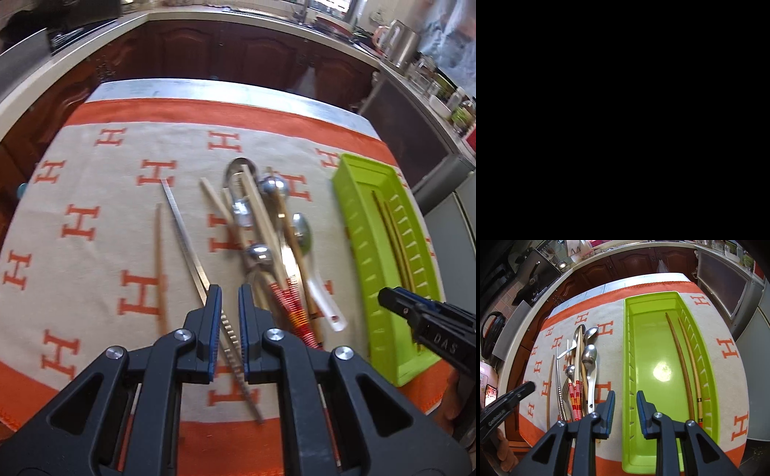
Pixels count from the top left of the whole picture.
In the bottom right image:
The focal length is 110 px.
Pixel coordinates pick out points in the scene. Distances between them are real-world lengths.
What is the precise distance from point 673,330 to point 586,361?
6.85 inches

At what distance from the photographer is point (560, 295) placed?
58.1cm

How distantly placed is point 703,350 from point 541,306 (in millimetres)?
749

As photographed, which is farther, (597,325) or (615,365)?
(597,325)

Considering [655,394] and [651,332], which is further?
[651,332]

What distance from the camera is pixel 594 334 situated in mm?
254

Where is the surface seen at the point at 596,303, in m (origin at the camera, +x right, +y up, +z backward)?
(-0.092, 0.200, -0.314)

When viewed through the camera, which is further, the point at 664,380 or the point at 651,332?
the point at 651,332

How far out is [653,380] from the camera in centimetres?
17.1

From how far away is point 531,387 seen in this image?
130 mm

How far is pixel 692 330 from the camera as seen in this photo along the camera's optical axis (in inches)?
5.89

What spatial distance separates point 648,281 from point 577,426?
42.7 centimetres

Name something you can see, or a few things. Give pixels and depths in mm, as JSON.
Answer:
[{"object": "tray", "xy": [711, 377], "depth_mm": 107}]

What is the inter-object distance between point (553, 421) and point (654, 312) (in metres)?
0.34

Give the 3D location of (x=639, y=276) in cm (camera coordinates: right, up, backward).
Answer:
(5.4, 35.6, -33.9)

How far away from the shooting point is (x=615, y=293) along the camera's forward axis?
1.022 ft

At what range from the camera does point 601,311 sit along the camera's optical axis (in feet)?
0.94

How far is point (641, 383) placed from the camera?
0.17m
